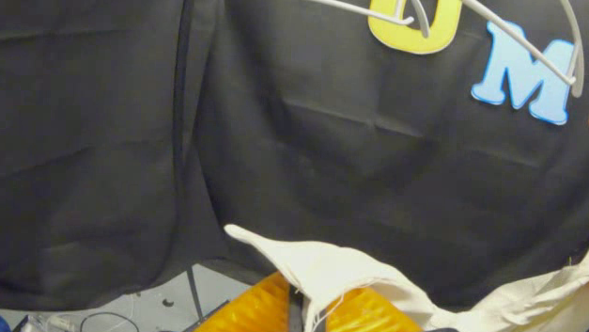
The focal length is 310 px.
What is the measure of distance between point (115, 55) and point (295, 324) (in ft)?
2.980

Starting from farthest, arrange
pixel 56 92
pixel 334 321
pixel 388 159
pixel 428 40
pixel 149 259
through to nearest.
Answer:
pixel 149 259, pixel 388 159, pixel 428 40, pixel 56 92, pixel 334 321

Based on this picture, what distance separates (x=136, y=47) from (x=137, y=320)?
127.2 centimetres

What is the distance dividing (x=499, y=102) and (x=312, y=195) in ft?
2.517

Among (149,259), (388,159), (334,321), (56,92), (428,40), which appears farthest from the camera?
(149,259)

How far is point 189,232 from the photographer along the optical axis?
128.8cm

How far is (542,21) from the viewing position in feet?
2.089

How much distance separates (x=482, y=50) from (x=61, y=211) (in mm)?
1487

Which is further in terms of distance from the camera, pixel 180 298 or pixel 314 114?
pixel 180 298

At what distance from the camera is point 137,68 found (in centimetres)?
79.8

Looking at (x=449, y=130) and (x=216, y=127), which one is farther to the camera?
(x=216, y=127)

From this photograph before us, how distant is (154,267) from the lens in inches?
48.12

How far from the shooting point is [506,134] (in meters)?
0.816

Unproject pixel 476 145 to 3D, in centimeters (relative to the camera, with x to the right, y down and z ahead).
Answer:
(60.3, -5.5, 86.6)

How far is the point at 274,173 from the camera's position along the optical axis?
115.4 cm

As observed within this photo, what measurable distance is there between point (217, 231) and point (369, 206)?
76.5 centimetres

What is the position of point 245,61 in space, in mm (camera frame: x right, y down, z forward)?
(-179, -418, 1002)

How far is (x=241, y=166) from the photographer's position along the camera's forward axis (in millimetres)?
1190

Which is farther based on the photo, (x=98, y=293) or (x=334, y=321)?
(x=98, y=293)

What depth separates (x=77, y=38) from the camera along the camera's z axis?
577 mm

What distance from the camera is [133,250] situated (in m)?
1.098

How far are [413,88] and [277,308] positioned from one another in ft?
2.998

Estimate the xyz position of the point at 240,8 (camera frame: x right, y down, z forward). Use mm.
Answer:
(-202, -622, 915)
